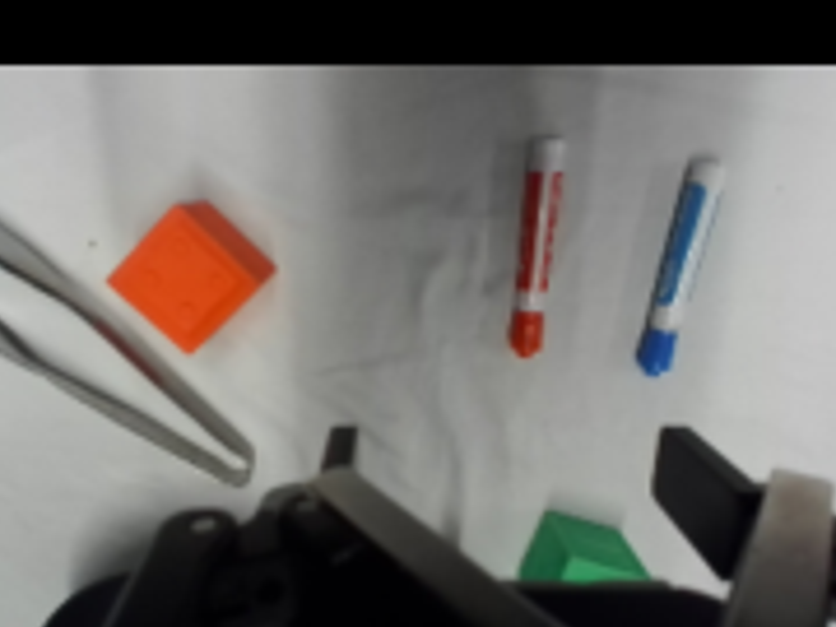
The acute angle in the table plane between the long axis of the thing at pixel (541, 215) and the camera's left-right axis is 88°.
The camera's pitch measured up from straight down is 13°.
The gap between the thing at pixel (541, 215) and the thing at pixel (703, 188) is 2.5 inches.
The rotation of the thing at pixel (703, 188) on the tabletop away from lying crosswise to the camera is 81°.
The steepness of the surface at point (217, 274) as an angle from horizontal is 2°.
